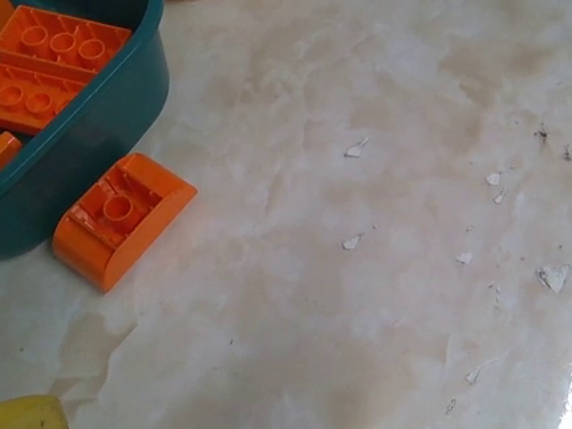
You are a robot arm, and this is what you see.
So how far away from us is the loose orange brick located at <120, 218> in this picture? Answer: 23.5 cm.
Depth of the dark teal tray located at <133, 98> from the viewer? Answer: 23.5 cm.
Which is closer to where the photo was taken from, pixel <404, 419> or the orange bricks located at <41, 47>? Answer: Pixel <404, 419>.
Estimate the distance from the camera to the desk located at <438, 181>. Answer: 26.1 cm.
How far does pixel <24, 233> lie from the point of view of this shot? Answer: 23.0 cm.
Please determine whether pixel <260, 379> is closer to the camera than pixel <49, 63>. Return a boolean. Answer: True
Say which is nearer to the lens: pixel <195, 84> or pixel <232, 336>. Answer: Pixel <232, 336>.
Check whether the distance from the camera to pixel <418, 237> is below 20 cm. Return a boolean. Answer: False
